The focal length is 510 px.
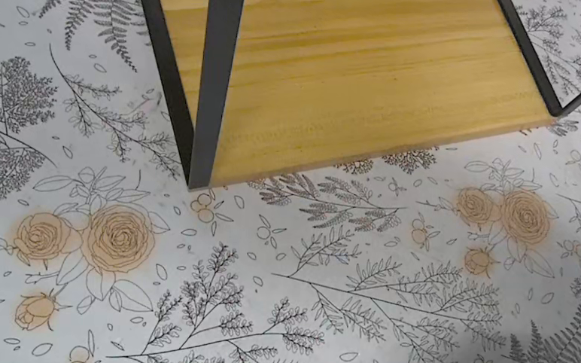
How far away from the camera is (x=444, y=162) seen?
36.1cm

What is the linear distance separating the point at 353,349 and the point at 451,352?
65 mm

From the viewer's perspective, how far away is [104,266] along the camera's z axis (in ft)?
0.931

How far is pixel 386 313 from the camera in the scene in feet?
1.009

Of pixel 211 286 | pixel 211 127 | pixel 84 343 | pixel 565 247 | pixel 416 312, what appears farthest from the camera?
pixel 565 247

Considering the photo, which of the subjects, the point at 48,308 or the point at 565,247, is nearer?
the point at 48,308

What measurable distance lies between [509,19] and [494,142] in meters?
0.110

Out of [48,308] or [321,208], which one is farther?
[321,208]

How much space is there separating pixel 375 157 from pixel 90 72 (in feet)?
0.625

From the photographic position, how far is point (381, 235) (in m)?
0.328

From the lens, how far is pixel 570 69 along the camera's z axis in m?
0.433

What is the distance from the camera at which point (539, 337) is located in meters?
0.323

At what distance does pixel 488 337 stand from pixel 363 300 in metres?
0.086

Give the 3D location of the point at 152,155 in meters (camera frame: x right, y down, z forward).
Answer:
(-0.084, -0.013, 0.316)

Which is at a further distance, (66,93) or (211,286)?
(66,93)

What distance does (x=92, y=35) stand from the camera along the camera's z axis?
33.9cm

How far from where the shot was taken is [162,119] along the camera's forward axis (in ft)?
1.072

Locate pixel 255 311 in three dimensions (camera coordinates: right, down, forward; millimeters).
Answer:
(-20, 72, 292)

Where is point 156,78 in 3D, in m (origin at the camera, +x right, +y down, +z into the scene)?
(-0.086, -0.060, 0.336)

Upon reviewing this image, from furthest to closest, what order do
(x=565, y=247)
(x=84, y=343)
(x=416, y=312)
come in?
1. (x=565, y=247)
2. (x=416, y=312)
3. (x=84, y=343)

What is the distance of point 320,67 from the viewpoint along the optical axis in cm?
36.3

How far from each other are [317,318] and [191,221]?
9.3 cm

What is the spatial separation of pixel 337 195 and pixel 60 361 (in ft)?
0.603
